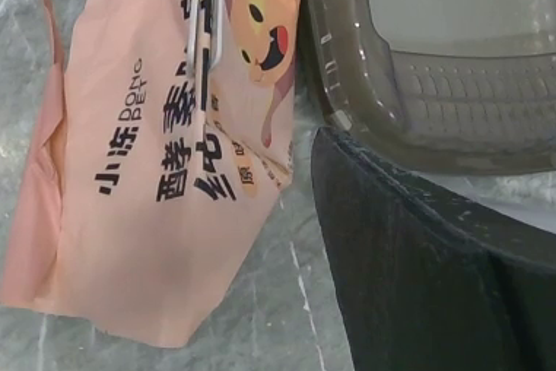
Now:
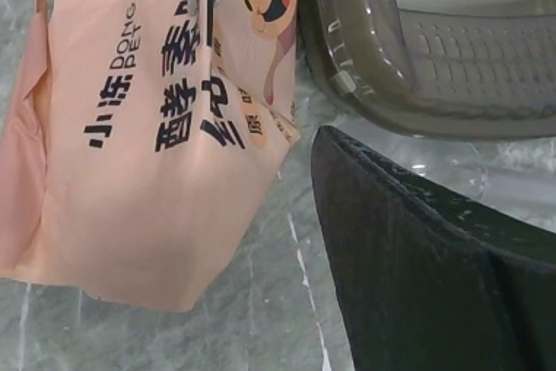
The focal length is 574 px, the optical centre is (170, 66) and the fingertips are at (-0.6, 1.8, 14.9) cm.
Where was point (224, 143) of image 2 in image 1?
[215, 197]
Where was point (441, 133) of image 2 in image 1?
[435, 169]
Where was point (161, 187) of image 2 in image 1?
[160, 235]
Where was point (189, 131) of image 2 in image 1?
[184, 187]
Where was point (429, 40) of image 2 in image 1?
[422, 80]
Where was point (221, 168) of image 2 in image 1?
[213, 220]
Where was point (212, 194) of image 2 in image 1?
[204, 244]
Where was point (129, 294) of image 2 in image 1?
[132, 329]
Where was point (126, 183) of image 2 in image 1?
[130, 228]
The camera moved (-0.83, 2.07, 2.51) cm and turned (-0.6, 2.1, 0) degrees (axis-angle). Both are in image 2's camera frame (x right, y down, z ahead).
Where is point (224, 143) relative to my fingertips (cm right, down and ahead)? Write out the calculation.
In image 1: (215, 197)
Lens distortion: small
Without the rotation = (215, 197) rotated by (0.6, -2.1, 0) degrees = (194, 190)
Disparity in y = 190 - 143 = 47 px
Pixels from centre = 190 - 66 = 124 px
Depth = (focal length × move down - pixels from centre × move ahead) / disparity = (574 × 2.07 - 124 × 2.51) / 47 = (1188.18 - 311.24) / 47 = 876.94 / 47 = 18.7 cm
Right of the camera = (x - centre x) × depth / focal length = (224 - 170) × 18.7 / 574 = 1.8 cm
Down from the camera = (y - centre y) × depth / focal length = (143 - 66) × 18.7 / 574 = 2.5 cm
Offset = (right, down, depth) - fingertips = (1.8, 2.5, 18.7) - (-0.6, 1.8, 14.9) = (2.4, 0.7, 3.8) cm
Would closing now pinch that exact spot? no
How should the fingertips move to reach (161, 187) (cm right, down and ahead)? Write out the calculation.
In image 1: (160, 235)
Lens distortion: small
Without the rotation = (160, 235) rotated by (0.6, -2.1, 0) degrees = (139, 229)
Disparity in y = 229 - 187 = 42 px
Pixels from centre = 229 - 66 = 163 px
Depth = (focal length × move down - pixels from centre × move ahead) / disparity = (574 × 2.07 - 163 × 2.51) / 42 = (1188.18 - 409.13) / 42 = 779.05 / 42 = 18.5 cm
Right of the camera = (x - centre x) × depth / focal length = (161 - 170) × 18.5 / 574 = -0.3 cm
Down from the camera = (y - centre y) × depth / focal length = (187 - 66) × 18.5 / 574 = 3.9 cm
Offset = (right, down, depth) - fingertips = (-0.3, 3.9, 18.5) - (-0.6, 1.8, 14.9) = (0.3, 2.1, 3.6) cm
Would closing now pinch that exact spot? no
